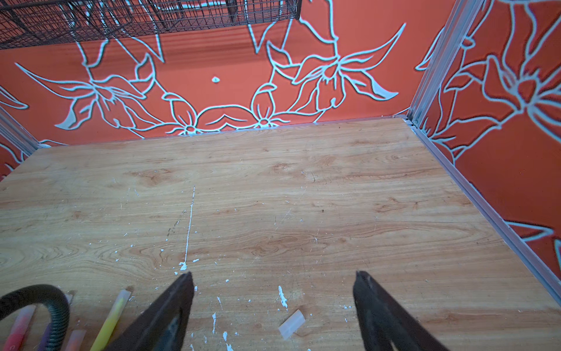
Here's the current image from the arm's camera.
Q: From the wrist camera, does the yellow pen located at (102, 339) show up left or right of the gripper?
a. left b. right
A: a
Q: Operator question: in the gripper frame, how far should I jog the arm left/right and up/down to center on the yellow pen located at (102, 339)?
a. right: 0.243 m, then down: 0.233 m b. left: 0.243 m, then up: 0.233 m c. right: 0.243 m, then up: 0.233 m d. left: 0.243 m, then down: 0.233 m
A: d
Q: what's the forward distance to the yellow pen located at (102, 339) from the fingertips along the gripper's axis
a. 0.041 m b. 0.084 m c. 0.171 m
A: b
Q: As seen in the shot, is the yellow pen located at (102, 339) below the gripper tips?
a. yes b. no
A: a
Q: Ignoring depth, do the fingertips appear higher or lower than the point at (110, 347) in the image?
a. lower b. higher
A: b
